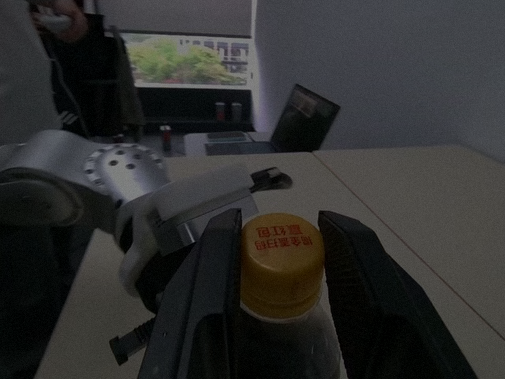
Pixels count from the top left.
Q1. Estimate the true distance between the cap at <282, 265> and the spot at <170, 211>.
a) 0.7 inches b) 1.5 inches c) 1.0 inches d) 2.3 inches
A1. d

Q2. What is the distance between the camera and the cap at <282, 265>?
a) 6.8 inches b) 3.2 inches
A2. b

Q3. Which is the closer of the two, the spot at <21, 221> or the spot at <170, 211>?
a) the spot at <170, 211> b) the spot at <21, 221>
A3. a

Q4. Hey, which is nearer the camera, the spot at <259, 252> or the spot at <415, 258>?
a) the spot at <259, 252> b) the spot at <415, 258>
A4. a

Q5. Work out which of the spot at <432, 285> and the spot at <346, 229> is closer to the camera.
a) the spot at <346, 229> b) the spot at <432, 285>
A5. a

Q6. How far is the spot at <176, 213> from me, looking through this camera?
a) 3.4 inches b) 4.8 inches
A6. b

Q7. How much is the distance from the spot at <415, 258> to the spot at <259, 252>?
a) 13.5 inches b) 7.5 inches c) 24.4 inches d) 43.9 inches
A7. a

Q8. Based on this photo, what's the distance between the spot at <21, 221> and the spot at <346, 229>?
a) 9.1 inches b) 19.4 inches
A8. a

